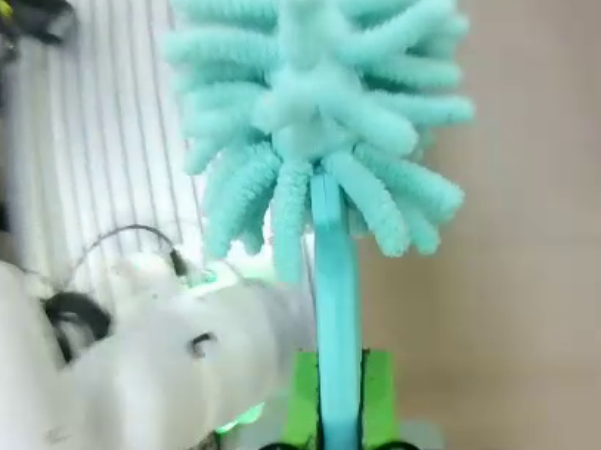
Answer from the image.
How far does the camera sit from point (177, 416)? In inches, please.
14.8 inches
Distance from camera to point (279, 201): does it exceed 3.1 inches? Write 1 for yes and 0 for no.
1
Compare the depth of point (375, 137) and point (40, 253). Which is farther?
point (40, 253)
